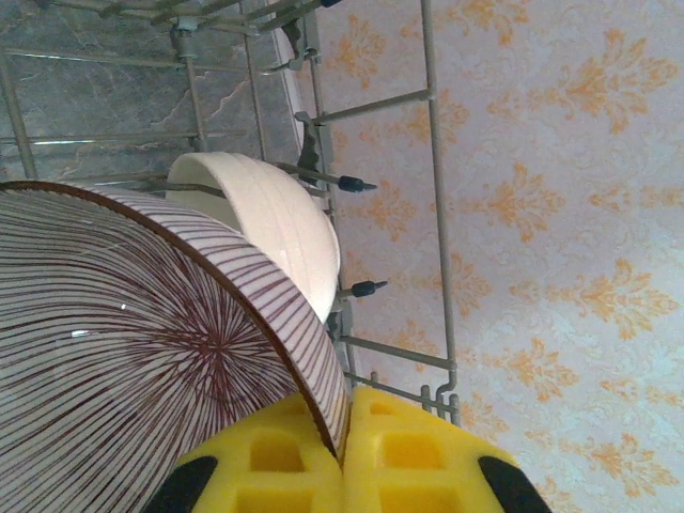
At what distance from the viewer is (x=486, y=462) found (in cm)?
6.1

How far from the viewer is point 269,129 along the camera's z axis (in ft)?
1.093

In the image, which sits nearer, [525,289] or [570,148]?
[570,148]

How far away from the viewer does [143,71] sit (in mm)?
262

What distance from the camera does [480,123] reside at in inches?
12.28

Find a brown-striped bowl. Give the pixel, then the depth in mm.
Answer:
(139,363), 133 mm

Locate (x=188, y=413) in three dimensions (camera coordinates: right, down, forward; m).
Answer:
(-0.051, 0.052, 0.135)

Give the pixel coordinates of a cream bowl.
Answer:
[273,219]

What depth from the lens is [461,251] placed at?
0.360 metres

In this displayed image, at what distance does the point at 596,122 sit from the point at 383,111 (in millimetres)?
167

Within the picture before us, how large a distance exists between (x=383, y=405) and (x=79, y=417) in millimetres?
101

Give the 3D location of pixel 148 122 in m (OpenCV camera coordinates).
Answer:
(-0.126, -0.083, 0.264)

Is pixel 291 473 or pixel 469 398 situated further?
pixel 469 398

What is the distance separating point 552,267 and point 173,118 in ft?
0.951

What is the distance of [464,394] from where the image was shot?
1.352 ft

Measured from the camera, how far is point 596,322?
304mm

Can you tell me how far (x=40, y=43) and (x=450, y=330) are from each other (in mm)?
363

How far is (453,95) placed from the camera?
31.8 centimetres

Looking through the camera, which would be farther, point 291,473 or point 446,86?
point 446,86
